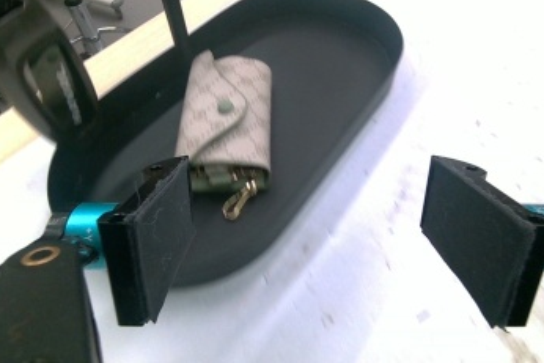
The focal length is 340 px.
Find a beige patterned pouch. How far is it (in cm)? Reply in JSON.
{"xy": [225, 115], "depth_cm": 22.2}
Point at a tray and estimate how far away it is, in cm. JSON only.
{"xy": [326, 38], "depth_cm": 32.0}
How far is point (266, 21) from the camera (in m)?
0.326
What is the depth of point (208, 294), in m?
0.189
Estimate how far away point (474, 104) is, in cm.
27.1
